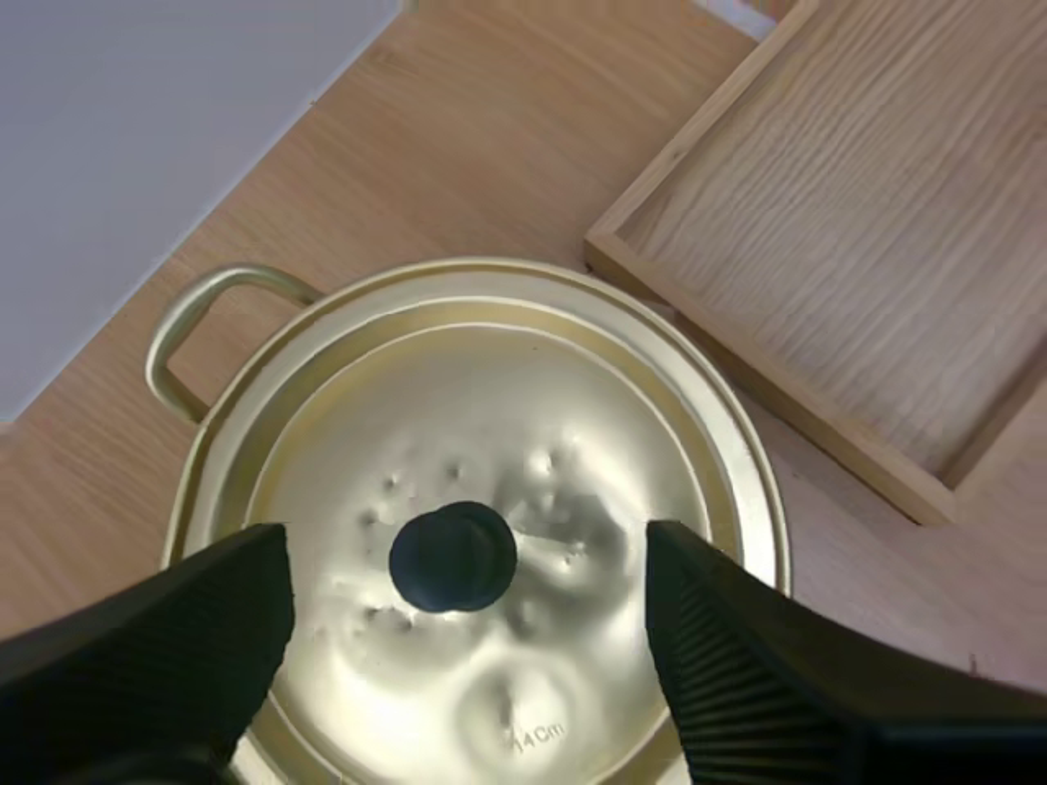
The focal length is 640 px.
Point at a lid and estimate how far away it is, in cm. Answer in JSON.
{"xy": [517, 388], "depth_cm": 18.4}
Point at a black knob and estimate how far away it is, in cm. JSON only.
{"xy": [452, 556], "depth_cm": 14.7}
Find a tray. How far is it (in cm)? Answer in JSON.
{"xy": [838, 228], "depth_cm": 24.4}
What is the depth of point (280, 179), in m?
0.287
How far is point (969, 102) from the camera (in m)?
0.247
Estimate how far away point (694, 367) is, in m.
0.176
